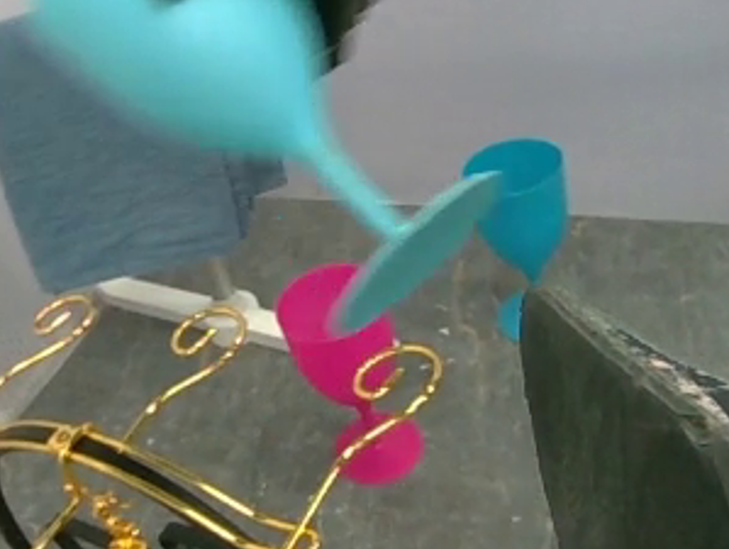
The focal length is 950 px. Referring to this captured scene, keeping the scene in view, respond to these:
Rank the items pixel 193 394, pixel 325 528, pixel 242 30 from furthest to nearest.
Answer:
pixel 193 394, pixel 325 528, pixel 242 30

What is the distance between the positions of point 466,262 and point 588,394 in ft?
2.810

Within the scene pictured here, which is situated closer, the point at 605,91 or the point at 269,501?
the point at 269,501

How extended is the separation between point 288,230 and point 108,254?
1.078ft

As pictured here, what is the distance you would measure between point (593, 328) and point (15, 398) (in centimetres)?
90.1

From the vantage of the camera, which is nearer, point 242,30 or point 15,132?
point 242,30

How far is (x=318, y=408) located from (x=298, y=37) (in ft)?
1.867

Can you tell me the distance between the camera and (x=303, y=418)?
2.806 feet

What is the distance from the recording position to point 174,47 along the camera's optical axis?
31.4cm

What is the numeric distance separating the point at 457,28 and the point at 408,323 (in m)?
0.297

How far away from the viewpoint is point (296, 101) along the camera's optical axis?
0.327 m

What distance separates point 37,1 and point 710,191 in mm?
791

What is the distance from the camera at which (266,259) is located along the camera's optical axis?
1044mm

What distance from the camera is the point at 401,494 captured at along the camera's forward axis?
77.5 centimetres

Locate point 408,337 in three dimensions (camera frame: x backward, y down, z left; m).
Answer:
(-0.908, 0.057, -0.039)

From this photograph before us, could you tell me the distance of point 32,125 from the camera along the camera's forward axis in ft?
2.361

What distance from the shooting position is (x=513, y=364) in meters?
0.856

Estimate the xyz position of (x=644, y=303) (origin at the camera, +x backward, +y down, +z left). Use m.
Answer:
(-0.880, 0.024, -0.245)

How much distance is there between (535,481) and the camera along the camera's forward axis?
75.9cm

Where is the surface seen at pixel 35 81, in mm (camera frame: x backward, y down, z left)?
(-702, -148, 254)

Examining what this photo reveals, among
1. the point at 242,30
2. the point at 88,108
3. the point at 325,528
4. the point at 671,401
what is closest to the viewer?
the point at 671,401

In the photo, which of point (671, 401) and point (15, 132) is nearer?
point (671, 401)

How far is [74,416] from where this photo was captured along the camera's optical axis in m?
0.917
